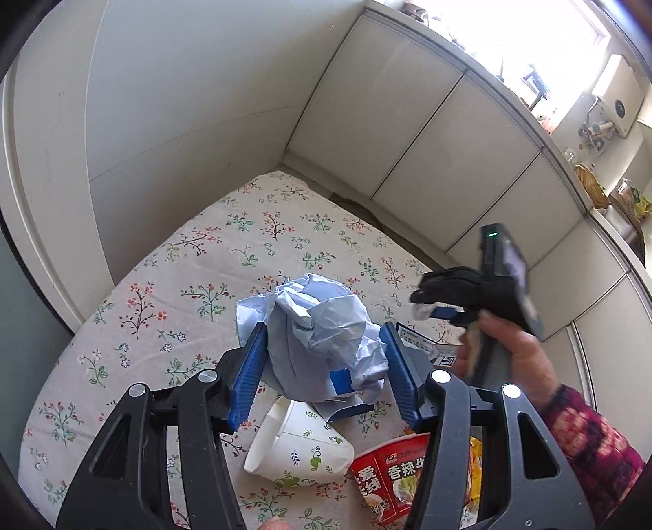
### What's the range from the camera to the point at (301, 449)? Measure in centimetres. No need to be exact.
roughly 16cm

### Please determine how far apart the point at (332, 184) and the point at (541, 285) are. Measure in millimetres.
roughly 1009mm

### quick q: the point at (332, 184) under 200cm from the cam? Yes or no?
yes

